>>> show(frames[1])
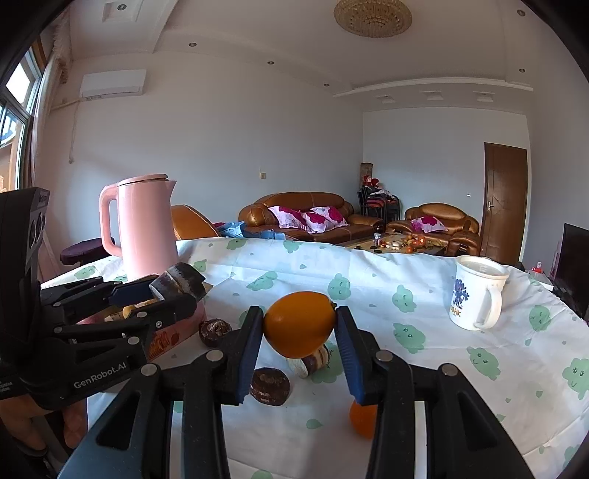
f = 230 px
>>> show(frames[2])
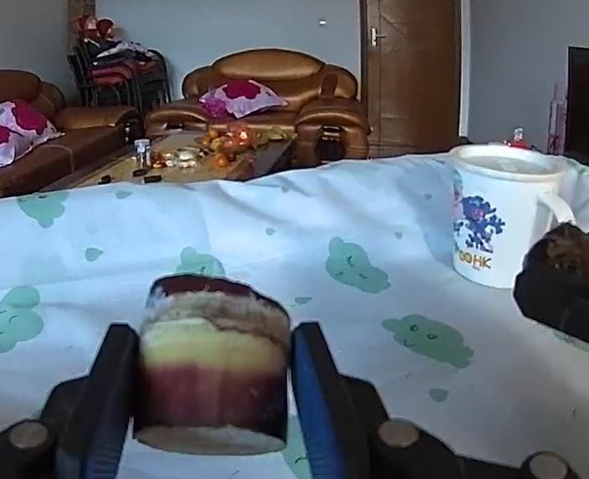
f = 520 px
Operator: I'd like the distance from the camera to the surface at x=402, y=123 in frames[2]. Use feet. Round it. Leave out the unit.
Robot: 14
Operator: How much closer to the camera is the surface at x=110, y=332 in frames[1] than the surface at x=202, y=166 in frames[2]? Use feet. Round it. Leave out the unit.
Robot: 6
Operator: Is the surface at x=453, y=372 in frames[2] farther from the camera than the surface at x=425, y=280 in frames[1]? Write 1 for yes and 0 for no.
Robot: 0
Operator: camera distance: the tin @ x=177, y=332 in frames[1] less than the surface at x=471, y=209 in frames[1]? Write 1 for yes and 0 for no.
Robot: 1
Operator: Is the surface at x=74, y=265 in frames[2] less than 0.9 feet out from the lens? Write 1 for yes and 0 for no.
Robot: 0
